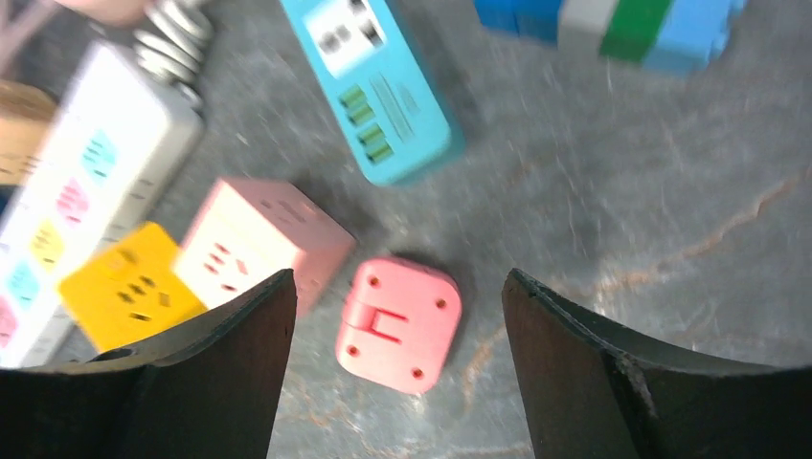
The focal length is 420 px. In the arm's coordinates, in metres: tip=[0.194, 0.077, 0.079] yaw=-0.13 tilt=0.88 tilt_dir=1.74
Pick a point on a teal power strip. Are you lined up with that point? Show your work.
Teal power strip: at (401, 129)
Going straight down, the gripper lands at: (449, 253)
Gap right in the picture ≈ -0.016 m
Gap up in the picture ≈ 0.061 m
Picture right, in the arm's axes = (cos(yaw), sin(yaw)) = (cos(-0.13), sin(-0.13)) = (0.992, -0.130)
Picture up, in the arm's axes = (-sin(yaw), cos(yaw)) = (0.130, 0.992)
Move = gap right × picture right + gap up × picture up = -0.016 × (0.992, -0.130) + 0.061 × (0.130, 0.992) = (-0.008, 0.063) m
Goal = tip + move = (0.194, 0.077) + (-0.008, 0.063) = (0.186, 0.140) m
Length of the move = √((-0.008)² + 0.063²) = 0.064 m
Lined up (within 0.02 m)? 0.064 ≥ 0.02, so no
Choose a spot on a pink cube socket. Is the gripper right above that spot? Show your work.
Pink cube socket: at (260, 231)
Going straight down, the gripper lands at: (449, 253)
Gap right in the picture ≈ -0.075 m
Gap up in the picture ≈ 0.014 m
Picture right, in the arm's axes = (cos(yaw), sin(yaw)) = (cos(-0.13), sin(-0.13)) = (0.992, -0.130)
Picture up, in the arm's axes = (-sin(yaw), cos(yaw)) = (0.130, 0.992)
Move = gap right × picture right + gap up × picture up = -0.075 × (0.992, -0.130) + 0.014 × (0.130, 0.992) = (-0.073, 0.024) m
Goal = tip + move = (0.194, 0.077) + (-0.073, 0.024) = (0.121, 0.101) m
Length of the move = √((-0.073)² + 0.024²) = 0.077 m
Lined up (within 0.02 m)? 0.077 ≥ 0.02, so no
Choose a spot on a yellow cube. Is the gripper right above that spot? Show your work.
Yellow cube: at (127, 300)
Going straight down, the gripper lands at: (449, 253)
Gap right in the picture ≈ -0.154 m
Gap up in the picture ≈ -0.023 m
Picture right, in the arm's axes = (cos(yaw), sin(yaw)) = (cos(-0.13), sin(-0.13)) = (0.992, -0.130)
Picture up, in the arm's axes = (-sin(yaw), cos(yaw)) = (0.130, 0.992)
Move = gap right × picture right + gap up × picture up = -0.154 × (0.992, -0.130) + (-0.023) × (0.130, 0.992) = (-0.156, -0.003) m
Goal = tip + move = (0.194, 0.077) + (-0.156, -0.003) = (0.038, 0.074) m
Length of the move = √((-0.156)² + (-0.003)²) = 0.156 m
Lined up (within 0.02 m)? 0.156 ≥ 0.02, so no
